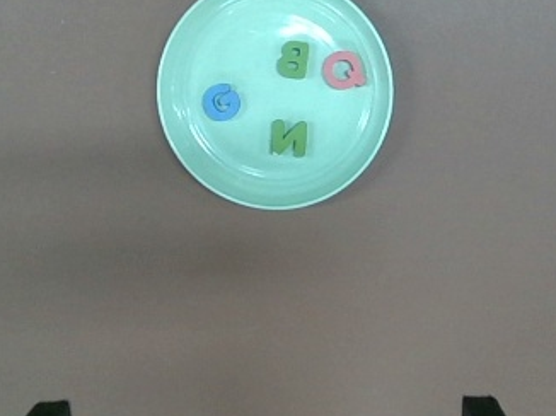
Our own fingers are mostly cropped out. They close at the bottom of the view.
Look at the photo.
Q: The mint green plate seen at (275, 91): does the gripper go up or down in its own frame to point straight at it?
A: Up.
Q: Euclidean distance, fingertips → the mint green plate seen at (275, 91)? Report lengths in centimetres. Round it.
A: 43 centimeters.
